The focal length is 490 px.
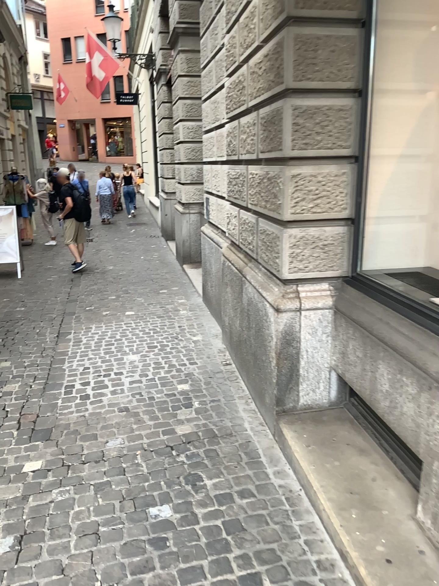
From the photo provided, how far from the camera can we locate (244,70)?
10.0 feet

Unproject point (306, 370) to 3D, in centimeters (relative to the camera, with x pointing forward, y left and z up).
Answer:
(269, -49, -47)

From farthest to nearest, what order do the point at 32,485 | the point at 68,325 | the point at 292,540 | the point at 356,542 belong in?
the point at 68,325
the point at 32,485
the point at 292,540
the point at 356,542

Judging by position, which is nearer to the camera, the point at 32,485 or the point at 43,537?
the point at 43,537

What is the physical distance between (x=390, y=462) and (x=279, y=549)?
0.65m

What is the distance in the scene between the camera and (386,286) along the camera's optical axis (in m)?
2.38

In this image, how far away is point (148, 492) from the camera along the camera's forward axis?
2328mm

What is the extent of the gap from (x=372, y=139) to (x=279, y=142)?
49cm

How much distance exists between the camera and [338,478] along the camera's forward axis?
7.13 ft

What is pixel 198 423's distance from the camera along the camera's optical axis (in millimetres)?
3012

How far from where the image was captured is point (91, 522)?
2129 millimetres

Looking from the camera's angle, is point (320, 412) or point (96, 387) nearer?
point (320, 412)

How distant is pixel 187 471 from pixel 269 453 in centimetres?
46

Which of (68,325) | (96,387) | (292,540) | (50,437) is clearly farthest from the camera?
(68,325)

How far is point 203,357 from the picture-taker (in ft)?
13.3

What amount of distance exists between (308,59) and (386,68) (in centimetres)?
43

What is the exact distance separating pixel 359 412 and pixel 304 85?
67.5 inches

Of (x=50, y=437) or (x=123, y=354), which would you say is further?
(x=123, y=354)

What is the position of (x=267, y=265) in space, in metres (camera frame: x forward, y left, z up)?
(2.94, -0.30, 0.13)

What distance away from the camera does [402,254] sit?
9.11ft

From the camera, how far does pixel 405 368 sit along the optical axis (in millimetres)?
1971

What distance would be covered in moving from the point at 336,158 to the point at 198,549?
74.9 inches

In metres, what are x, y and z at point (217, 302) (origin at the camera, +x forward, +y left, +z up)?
(4.52, 0.01, -0.14)
